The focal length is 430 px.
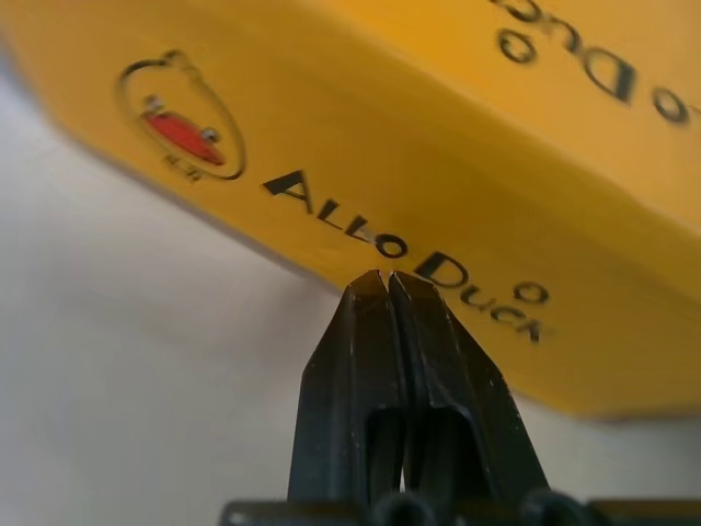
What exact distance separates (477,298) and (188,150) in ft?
0.240

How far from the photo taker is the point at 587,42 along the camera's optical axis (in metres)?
0.068

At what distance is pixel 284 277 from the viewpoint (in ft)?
0.401

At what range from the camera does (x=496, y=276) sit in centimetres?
9.0

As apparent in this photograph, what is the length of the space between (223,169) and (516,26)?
63 millimetres

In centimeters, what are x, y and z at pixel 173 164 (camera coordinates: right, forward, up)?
(-4.2, 10.1, 2.4)

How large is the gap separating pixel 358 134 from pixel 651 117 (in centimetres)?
4.6

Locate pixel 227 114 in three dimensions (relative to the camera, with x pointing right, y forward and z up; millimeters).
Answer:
(-23, 81, 28)

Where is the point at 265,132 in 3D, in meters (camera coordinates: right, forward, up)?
(-0.016, 0.080, 0.025)

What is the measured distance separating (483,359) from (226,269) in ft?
0.250

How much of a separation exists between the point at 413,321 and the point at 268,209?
4.7 centimetres

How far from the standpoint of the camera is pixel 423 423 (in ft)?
0.200

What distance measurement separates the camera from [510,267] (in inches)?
3.39

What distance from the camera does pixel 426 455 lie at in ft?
0.206

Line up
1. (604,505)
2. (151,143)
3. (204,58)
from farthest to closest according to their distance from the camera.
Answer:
(151,143), (204,58), (604,505)

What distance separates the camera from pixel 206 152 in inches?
3.64

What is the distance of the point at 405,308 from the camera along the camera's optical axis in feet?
0.244

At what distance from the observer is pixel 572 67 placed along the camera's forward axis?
2.56 inches

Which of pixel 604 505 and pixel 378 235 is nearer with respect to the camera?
pixel 604 505

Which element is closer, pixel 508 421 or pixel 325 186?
pixel 508 421

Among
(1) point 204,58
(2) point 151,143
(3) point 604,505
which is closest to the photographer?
(3) point 604,505
